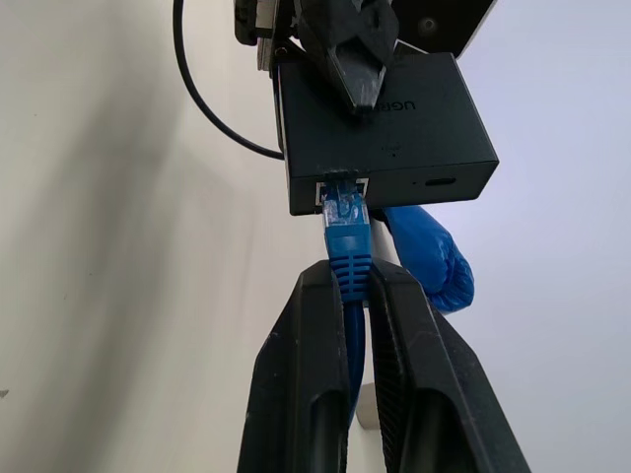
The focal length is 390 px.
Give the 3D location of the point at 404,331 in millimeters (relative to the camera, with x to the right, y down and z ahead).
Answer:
(16, 16, 66)

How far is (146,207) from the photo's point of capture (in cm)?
26.2

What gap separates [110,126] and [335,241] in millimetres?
220

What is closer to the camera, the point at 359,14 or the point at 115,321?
the point at 359,14

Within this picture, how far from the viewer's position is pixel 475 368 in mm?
64

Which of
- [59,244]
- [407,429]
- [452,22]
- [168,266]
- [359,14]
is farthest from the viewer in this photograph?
[168,266]

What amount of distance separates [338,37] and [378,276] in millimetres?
66

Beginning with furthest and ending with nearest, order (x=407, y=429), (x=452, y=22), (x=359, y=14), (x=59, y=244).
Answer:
(x=59, y=244), (x=452, y=22), (x=359, y=14), (x=407, y=429)

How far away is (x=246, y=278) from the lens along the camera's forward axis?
334mm

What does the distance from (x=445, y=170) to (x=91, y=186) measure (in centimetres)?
20.5

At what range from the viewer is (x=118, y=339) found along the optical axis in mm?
215

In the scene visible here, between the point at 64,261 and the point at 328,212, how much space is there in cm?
16.3

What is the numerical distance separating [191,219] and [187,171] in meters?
0.040

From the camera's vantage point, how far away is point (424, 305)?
0.073m

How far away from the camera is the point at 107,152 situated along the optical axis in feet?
0.811

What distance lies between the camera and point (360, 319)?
93mm

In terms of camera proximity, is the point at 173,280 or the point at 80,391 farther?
the point at 173,280

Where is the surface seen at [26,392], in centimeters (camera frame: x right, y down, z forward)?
(-12.5, 6.9, 17.0)

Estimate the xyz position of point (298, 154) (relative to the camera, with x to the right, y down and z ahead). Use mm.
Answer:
(-3, -23, 108)

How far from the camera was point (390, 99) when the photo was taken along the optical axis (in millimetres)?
116

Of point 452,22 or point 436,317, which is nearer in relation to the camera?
point 436,317

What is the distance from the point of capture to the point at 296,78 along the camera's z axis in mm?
117

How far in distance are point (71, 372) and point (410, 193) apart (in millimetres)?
181
